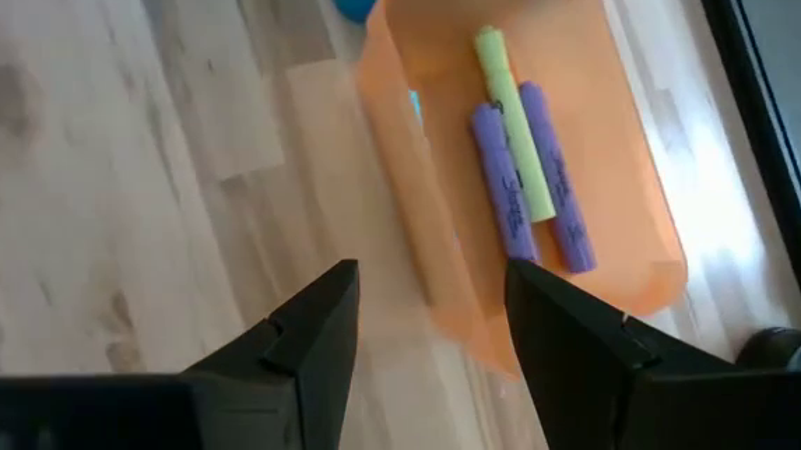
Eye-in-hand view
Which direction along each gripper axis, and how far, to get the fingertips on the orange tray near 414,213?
left 2 millimeters, down 32 millimeters and forward 114 millimeters
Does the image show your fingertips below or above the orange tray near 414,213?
below
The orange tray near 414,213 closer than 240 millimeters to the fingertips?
yes
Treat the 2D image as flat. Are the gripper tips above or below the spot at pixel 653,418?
above
